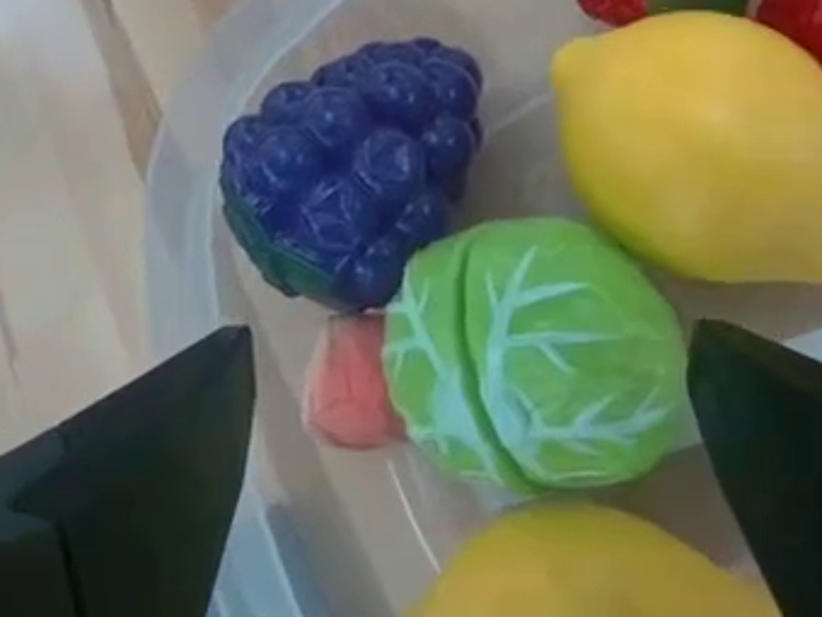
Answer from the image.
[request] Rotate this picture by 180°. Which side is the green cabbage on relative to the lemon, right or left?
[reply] right
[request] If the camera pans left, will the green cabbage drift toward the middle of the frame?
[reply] no
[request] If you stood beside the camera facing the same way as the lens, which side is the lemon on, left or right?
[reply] right
